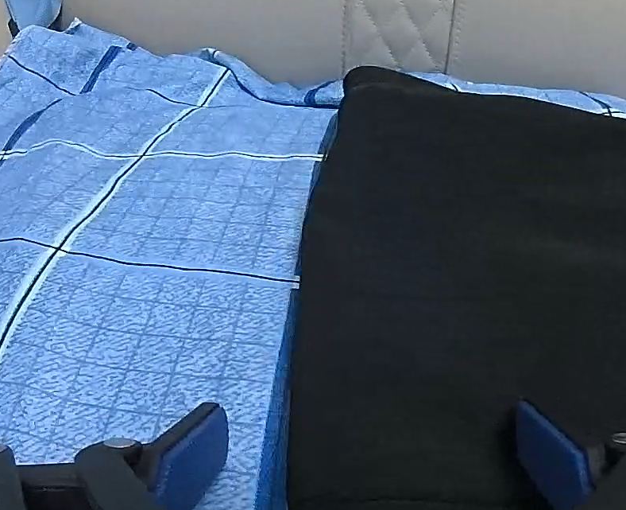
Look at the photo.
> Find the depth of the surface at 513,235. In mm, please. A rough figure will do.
approx. 217 mm
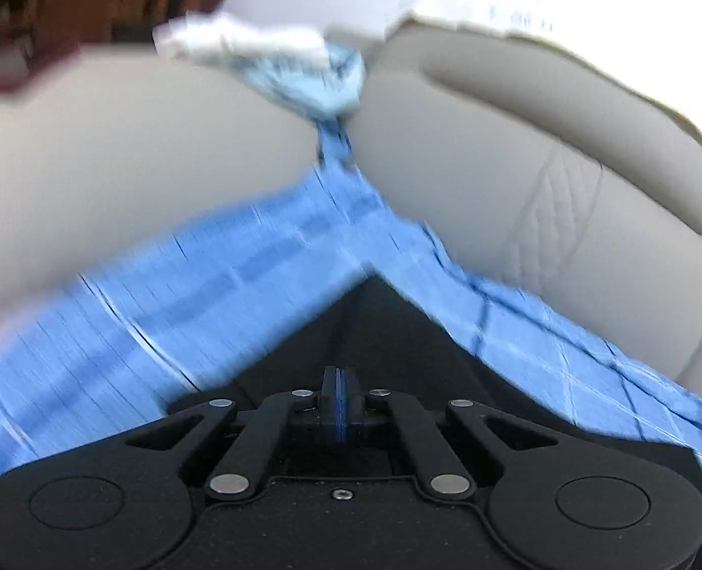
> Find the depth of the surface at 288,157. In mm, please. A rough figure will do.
approx. 460 mm
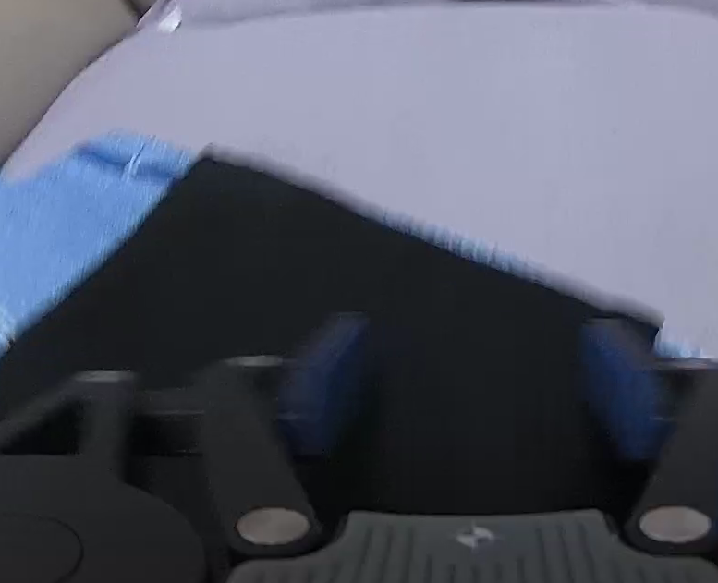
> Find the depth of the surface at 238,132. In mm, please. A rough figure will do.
approx. 334 mm
